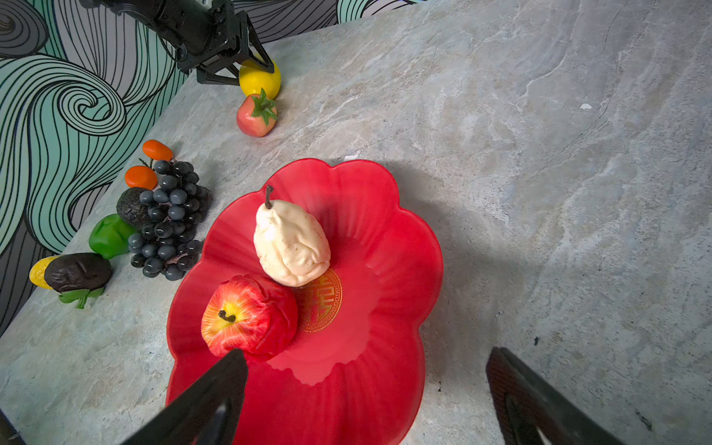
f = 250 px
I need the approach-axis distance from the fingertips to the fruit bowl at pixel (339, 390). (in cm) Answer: Roughly 5.6 centimeters
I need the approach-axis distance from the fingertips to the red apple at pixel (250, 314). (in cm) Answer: Roughly 8.1 centimeters
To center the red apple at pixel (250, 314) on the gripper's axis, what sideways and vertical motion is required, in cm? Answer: 8.9 centimeters to the left, 6.1 centimeters down
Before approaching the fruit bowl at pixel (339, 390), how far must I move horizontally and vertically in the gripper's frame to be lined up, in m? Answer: 0.019 meters to the left, 0.109 meters down
